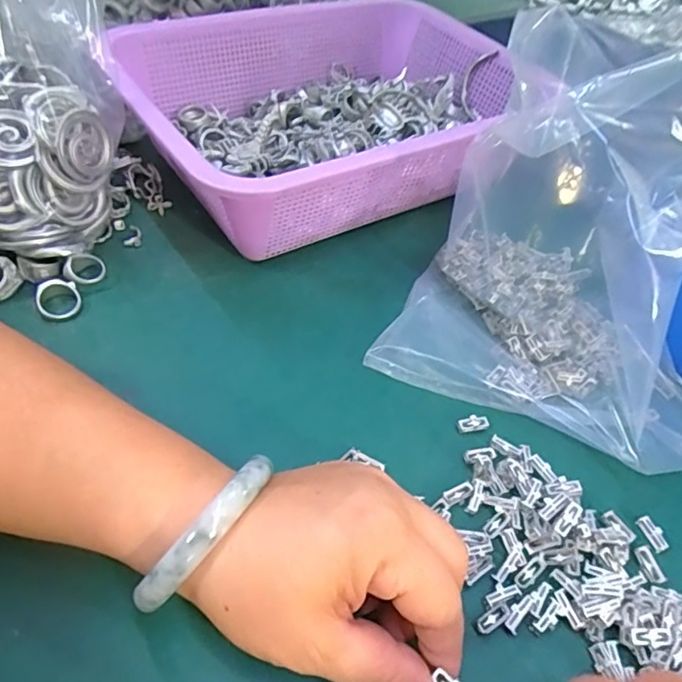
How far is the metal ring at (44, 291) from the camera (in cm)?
32.2
